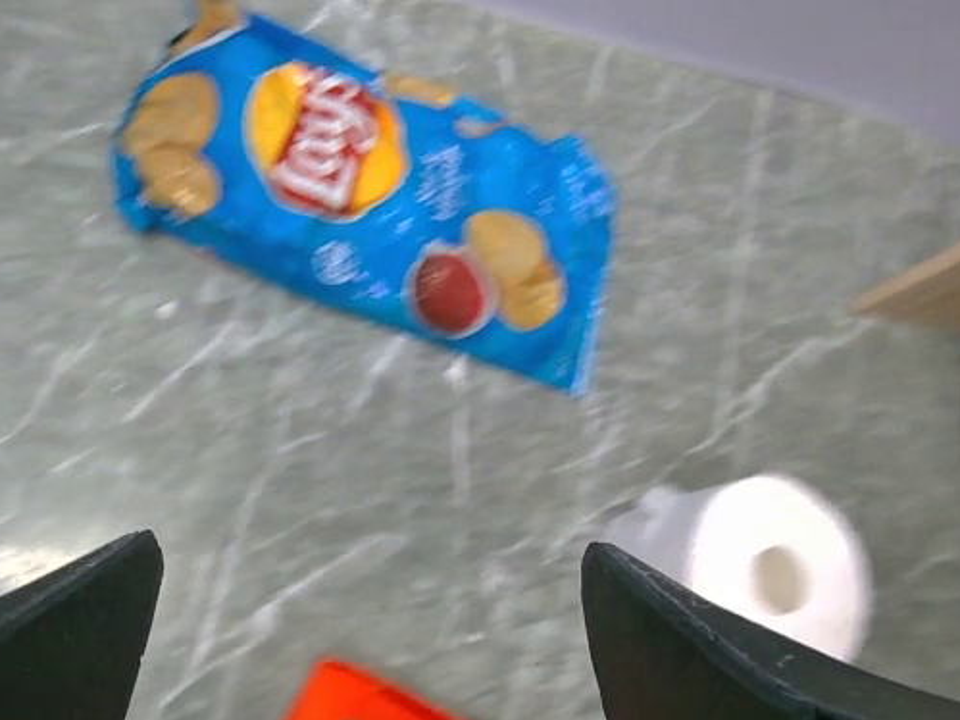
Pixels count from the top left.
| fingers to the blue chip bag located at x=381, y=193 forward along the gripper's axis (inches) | 12.7 |
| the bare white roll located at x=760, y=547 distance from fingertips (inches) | 12.1 |
